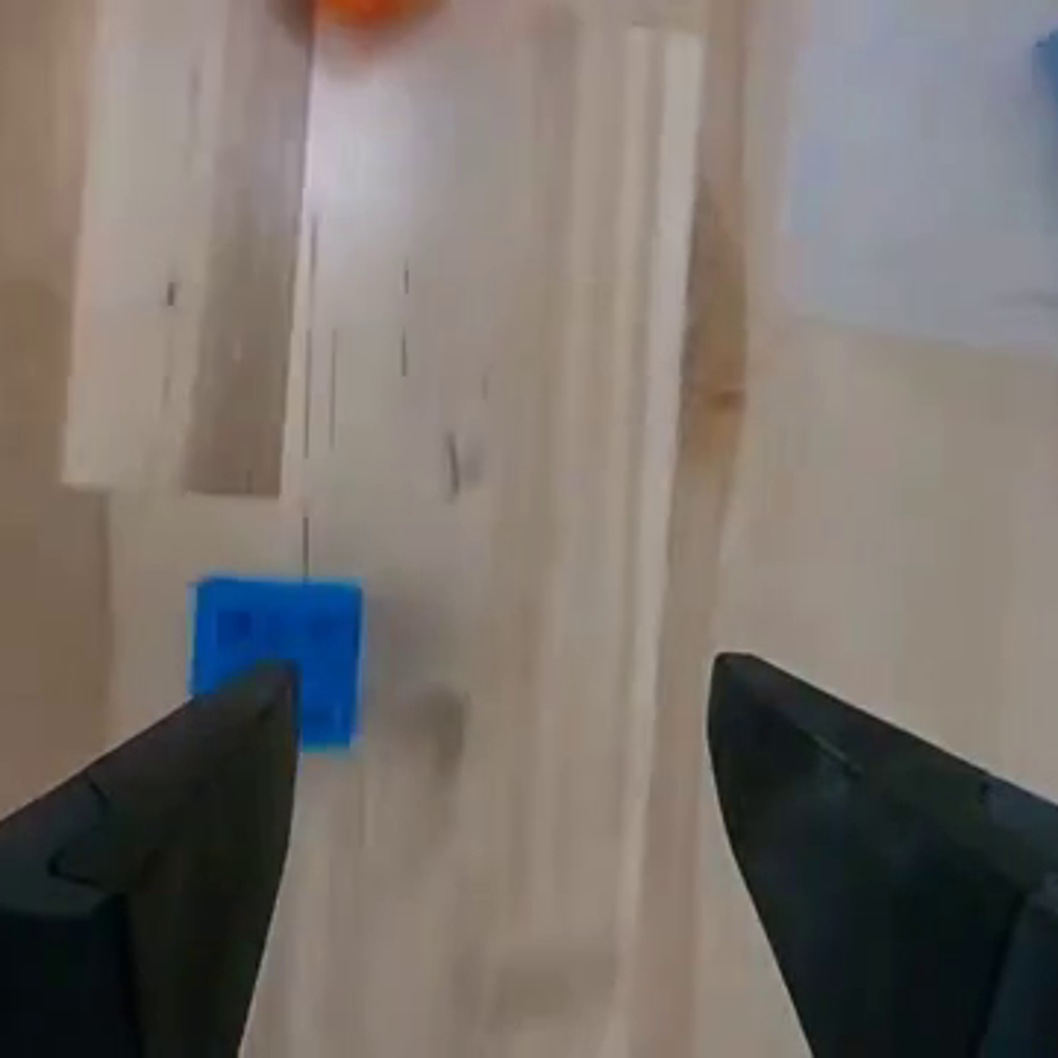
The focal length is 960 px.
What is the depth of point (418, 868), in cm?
21.0
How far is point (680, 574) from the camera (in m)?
0.219
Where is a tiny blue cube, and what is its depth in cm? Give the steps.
Position in the image: (265, 618)
Edge pixels: (192, 660), (359, 665)
Span in pixels = sqrt((359 - 192)^2 + (665 - 660)^2) = 167 px
True span: about 3.4 cm
Distance = focal length * true span / span in pixels = 960 * 3.4 / 167 = 19.5 cm
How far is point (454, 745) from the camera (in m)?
0.211
